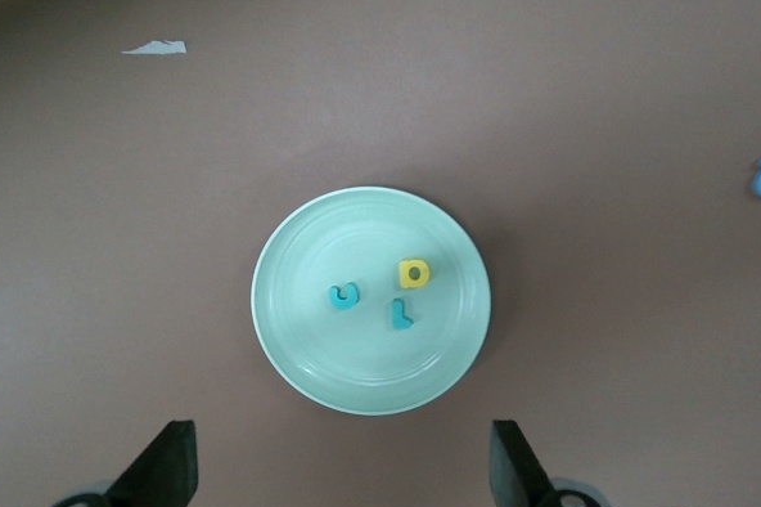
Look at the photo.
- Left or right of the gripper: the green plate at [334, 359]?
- Left.
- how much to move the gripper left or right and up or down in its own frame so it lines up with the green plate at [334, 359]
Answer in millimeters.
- Left 27 millimeters, down 65 millimeters.
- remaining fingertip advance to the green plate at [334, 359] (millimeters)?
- 272 millimeters.
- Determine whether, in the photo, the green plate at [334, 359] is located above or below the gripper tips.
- Above.
